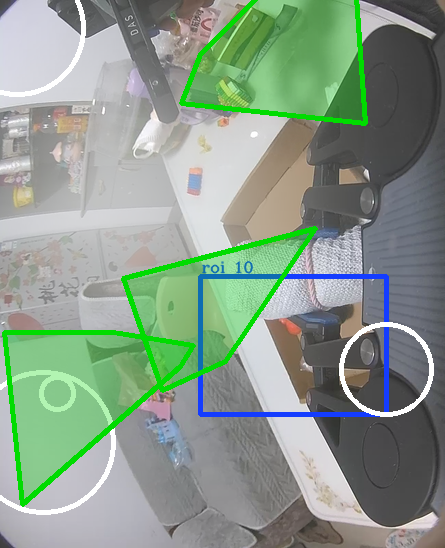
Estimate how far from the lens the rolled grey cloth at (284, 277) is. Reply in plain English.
It's 10.9 centimeters away.
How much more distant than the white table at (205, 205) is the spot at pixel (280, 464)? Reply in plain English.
The spot at pixel (280, 464) sits 35.2 centimeters further back.
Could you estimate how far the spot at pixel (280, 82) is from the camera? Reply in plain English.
About 32.5 centimeters.
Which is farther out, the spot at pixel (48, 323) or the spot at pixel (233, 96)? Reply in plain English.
I'd go with the spot at pixel (48, 323).
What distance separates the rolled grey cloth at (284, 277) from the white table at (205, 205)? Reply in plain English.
About 48.0 centimeters.
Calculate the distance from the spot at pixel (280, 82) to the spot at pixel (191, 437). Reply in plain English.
Around 134.2 centimeters, point to point.
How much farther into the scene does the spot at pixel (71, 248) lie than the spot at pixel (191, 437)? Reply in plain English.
My estimate is 22.9 centimeters.
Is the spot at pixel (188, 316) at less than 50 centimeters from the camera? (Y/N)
N
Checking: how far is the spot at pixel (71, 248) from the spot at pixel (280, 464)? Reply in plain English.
Roughly 158.2 centimeters.
